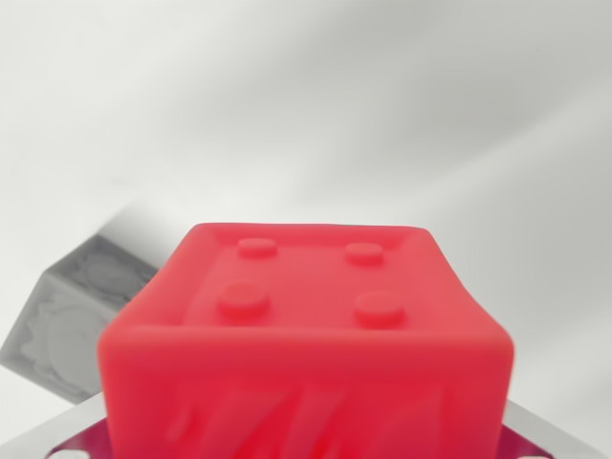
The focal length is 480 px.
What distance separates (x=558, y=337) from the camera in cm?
28.0

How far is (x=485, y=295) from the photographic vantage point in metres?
0.272

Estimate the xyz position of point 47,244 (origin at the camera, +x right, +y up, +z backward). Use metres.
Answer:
(-0.144, -0.007, -0.264)

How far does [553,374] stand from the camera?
0.944ft

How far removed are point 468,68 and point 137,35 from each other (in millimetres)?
159

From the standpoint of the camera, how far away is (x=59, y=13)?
0.229 meters

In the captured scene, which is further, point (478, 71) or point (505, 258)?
point (505, 258)

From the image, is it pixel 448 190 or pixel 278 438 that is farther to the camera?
pixel 448 190

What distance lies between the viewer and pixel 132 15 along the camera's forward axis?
0.229 m

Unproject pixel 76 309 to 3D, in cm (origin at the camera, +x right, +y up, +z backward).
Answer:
(-10.6, -3.5, -21.8)

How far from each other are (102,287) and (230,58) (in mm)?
124

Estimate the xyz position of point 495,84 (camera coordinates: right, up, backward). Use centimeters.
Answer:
(8.9, 7.1, -23.8)

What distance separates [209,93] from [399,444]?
0.205m

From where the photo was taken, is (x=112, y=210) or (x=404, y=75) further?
(x=112, y=210)

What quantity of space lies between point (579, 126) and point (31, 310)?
275 mm

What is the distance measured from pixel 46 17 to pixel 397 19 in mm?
165

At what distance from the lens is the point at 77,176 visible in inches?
9.94

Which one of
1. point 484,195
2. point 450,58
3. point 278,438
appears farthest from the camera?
point 484,195

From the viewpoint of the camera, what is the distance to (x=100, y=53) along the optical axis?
234 millimetres

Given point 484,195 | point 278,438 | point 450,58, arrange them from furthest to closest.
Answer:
1. point 484,195
2. point 450,58
3. point 278,438

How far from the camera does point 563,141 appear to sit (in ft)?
0.808

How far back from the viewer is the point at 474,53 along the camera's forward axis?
234mm

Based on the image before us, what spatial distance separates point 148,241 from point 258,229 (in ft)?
0.591
